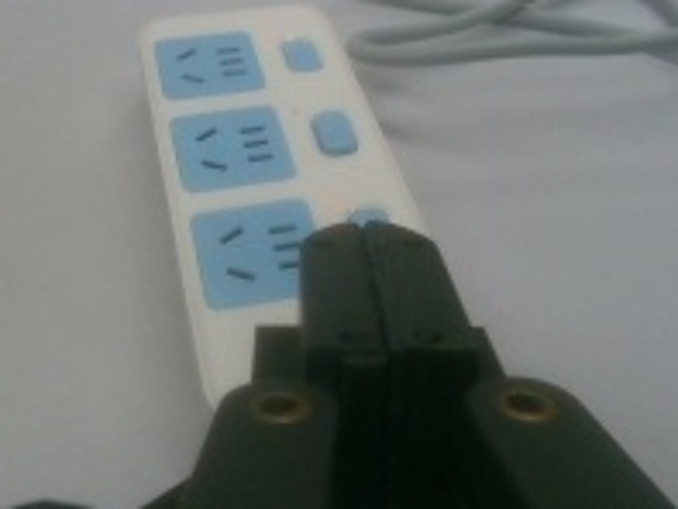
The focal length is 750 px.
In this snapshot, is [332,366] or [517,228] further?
[517,228]

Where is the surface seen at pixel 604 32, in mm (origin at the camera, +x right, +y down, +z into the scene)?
(115, -97, 330)

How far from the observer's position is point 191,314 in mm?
191

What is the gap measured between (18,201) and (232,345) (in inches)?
4.28

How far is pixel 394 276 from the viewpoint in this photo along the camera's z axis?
0.338ft

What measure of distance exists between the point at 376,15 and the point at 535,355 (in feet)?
0.572

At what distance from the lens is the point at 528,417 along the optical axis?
0.238 ft

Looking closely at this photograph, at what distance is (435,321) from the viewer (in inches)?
3.51

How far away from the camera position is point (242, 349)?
18.4 cm

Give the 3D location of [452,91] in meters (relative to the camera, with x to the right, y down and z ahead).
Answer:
(0.045, -0.065, 0.300)

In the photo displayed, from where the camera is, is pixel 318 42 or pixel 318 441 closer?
pixel 318 441

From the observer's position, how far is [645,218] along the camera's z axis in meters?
0.267

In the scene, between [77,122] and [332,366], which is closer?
[332,366]

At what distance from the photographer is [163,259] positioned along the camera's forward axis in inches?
9.30

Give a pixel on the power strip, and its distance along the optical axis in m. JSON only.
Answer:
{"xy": [256, 190], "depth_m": 0.218}

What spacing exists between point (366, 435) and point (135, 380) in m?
0.140

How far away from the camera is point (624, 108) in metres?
0.304

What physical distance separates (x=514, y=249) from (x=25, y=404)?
159mm
